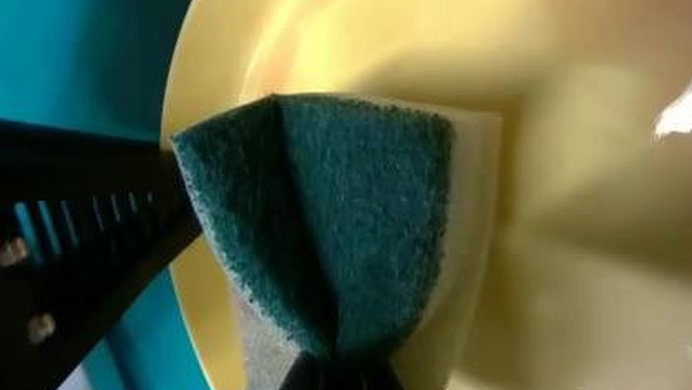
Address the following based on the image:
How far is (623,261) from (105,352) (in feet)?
0.696

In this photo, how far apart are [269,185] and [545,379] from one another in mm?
75

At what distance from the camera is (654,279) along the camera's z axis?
3.95 inches

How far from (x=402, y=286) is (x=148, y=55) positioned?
13.4 cm

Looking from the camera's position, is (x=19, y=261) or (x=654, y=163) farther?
(x=19, y=261)

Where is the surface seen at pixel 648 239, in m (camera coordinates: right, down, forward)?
(0.056, 0.008, 0.100)

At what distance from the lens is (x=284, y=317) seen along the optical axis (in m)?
0.088

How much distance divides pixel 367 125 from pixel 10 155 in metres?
0.077

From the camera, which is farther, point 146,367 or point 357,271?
point 146,367

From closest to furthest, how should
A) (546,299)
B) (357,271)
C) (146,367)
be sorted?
(357,271) < (546,299) < (146,367)

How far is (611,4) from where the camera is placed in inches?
3.70

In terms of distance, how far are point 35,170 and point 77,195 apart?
1.2cm

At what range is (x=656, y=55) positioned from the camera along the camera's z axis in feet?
0.301

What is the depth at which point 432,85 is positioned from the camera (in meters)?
0.119

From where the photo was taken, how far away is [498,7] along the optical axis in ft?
0.348

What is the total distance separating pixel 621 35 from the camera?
0.309 ft

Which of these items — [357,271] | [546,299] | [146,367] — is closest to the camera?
[357,271]

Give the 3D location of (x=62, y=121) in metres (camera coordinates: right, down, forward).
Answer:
(-0.123, -0.032, 0.229)

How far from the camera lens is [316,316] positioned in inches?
3.47

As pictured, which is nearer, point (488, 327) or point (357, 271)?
point (357, 271)

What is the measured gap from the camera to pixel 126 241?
140 millimetres

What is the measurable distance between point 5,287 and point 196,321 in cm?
7.1

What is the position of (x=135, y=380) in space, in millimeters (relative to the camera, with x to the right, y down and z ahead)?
(-90, 79, 230)
